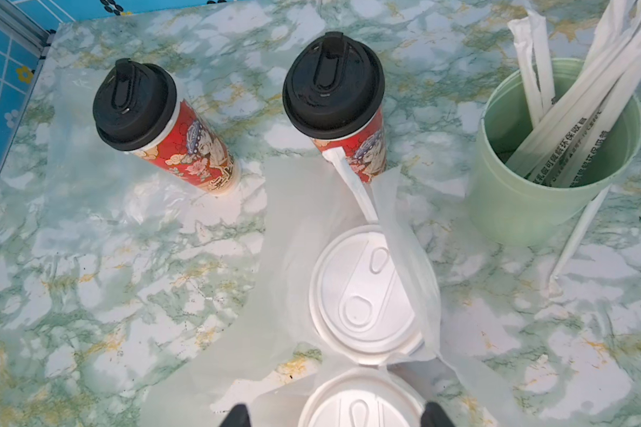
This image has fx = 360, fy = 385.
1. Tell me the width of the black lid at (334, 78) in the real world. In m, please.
Approximately 0.080 m.
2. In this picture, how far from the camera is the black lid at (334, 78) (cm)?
It's roughly 29.5 cm from the lens.
